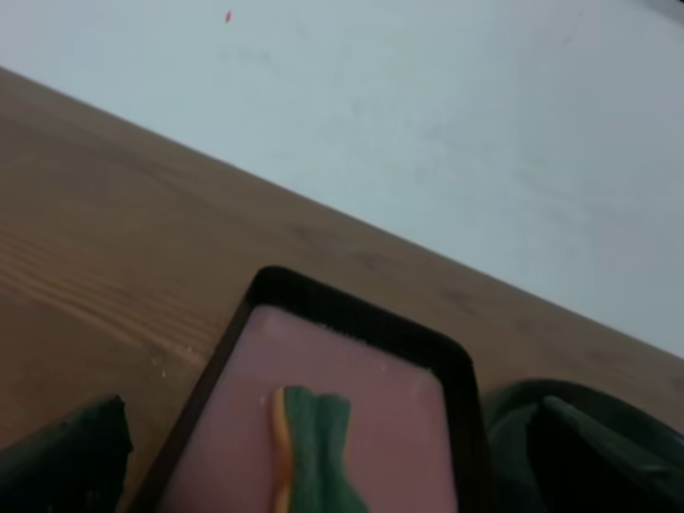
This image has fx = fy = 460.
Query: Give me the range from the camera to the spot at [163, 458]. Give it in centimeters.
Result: 23.9 cm
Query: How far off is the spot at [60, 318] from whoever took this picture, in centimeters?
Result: 29.6 cm
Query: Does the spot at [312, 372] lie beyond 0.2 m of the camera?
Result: yes
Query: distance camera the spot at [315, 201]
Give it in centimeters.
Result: 61.9 cm
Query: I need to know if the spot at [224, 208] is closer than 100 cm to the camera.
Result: yes
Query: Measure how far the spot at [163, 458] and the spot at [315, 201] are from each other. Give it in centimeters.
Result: 42.4 cm
